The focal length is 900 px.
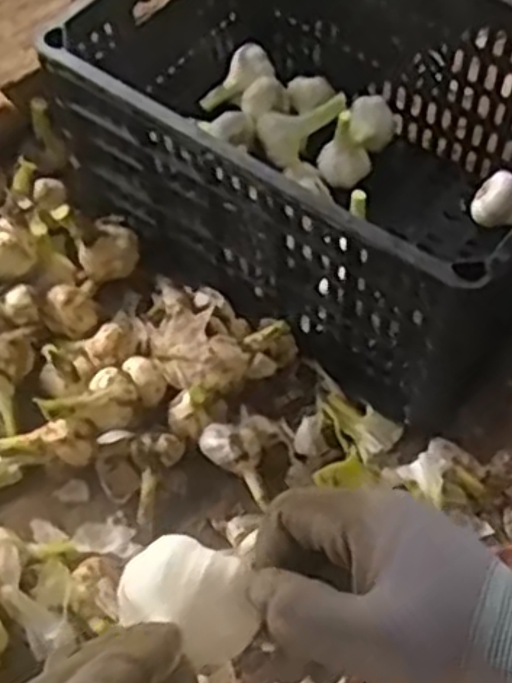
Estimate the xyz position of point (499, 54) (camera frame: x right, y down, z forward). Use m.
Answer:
(0.226, -0.264, 0.843)

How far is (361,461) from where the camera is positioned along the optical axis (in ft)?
2.67

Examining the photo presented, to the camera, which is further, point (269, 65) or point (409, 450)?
point (269, 65)

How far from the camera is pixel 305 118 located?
97.0 centimetres

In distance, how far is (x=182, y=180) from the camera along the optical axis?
806 mm

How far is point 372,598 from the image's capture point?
31.2 centimetres

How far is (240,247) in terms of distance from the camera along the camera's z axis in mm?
817

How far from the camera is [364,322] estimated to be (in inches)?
30.60

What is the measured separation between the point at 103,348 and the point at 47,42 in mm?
268

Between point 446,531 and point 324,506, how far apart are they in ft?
0.16

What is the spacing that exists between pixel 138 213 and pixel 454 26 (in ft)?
1.14

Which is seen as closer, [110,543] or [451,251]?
[110,543]

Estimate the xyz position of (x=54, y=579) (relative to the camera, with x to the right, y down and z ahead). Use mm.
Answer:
(-167, 197, 736)

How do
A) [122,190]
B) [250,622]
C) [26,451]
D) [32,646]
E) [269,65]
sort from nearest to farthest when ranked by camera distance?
[250,622] → [32,646] → [26,451] → [122,190] → [269,65]

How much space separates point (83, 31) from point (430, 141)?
0.37 metres

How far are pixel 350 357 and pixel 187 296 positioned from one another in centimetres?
17.3

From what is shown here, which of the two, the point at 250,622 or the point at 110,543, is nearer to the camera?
the point at 250,622

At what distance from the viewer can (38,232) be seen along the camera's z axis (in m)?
0.88

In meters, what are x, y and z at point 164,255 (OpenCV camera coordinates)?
(-0.092, -0.086, 0.926)

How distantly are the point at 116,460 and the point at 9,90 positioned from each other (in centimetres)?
39.7

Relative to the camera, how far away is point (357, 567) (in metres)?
0.33

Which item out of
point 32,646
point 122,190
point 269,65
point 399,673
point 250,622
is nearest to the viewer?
point 399,673

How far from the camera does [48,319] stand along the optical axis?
879 mm
